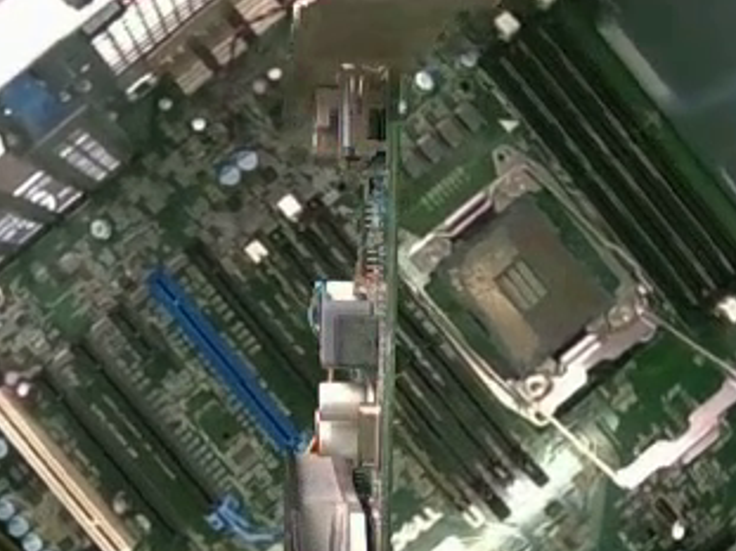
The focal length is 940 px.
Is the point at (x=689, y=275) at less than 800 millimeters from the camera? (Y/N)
Y

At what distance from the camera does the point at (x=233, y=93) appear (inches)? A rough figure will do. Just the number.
15

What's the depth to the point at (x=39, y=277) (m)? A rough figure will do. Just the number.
0.38

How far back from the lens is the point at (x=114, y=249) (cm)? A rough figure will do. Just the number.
38

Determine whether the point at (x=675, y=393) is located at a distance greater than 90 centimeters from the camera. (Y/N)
N

